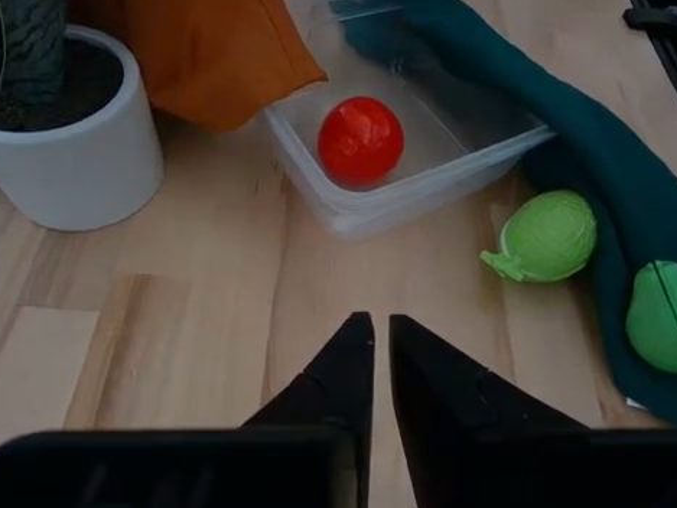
Taking the point at 384,371 as the reference, how far behind it is the point at 329,91 in depth?
a. 211 mm
b. 113 mm

b. 113 mm

What is the depth separation between the point at 25,59 and the point at 348,162, the farther of the two?
a. 123 mm
b. 81 mm

b. 81 mm

Find the distance between the point at 25,59 and the point at 384,371.
a. 229 mm
b. 385 mm

a. 229 mm

Which object, the point at 147,417 or the point at 557,318, has more distance to the camera?
a. the point at 557,318
b. the point at 147,417

a. the point at 557,318

